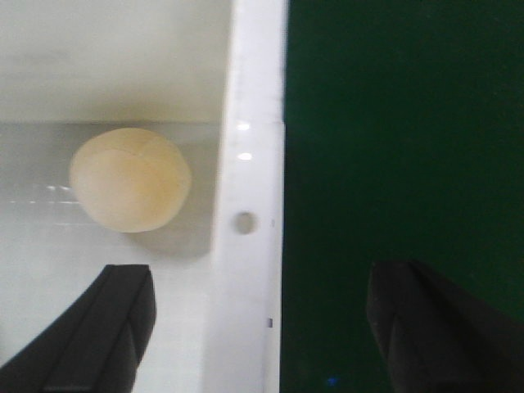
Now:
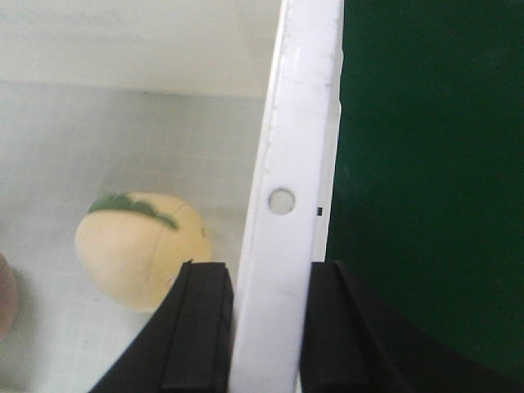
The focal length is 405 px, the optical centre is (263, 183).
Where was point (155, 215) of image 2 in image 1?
moved
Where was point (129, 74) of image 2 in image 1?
[76, 104]
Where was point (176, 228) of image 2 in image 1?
moved
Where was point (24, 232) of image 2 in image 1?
out of view
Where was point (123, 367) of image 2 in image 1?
on the gripper
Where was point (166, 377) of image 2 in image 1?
on the gripper
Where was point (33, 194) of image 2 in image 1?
out of view
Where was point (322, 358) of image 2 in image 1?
on the gripper
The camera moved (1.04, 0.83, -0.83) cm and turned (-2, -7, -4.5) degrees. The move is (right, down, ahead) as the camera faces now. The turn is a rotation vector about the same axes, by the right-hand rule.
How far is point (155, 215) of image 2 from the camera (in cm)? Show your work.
Same point in image 1: it moved, so can't triangulate
Depth by eye ~ 24.7 cm
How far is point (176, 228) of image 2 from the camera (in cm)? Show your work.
Same point in image 1: it moved, so can't triangulate
Depth by eye ~ 24.6 cm
